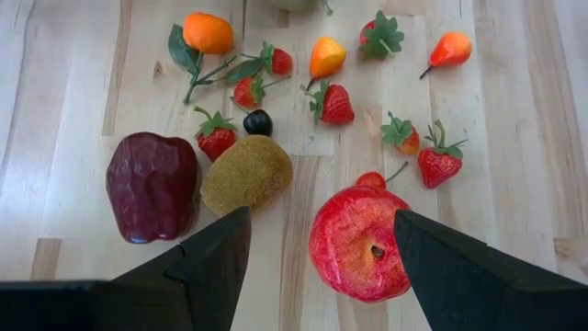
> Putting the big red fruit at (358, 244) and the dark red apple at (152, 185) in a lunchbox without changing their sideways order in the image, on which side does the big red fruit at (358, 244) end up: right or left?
Right
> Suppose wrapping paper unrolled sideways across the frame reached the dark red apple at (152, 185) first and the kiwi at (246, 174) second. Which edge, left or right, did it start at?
Left
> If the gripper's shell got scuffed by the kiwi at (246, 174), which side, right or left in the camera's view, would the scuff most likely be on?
Left
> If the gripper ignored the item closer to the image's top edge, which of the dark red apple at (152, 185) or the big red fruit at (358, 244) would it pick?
The big red fruit
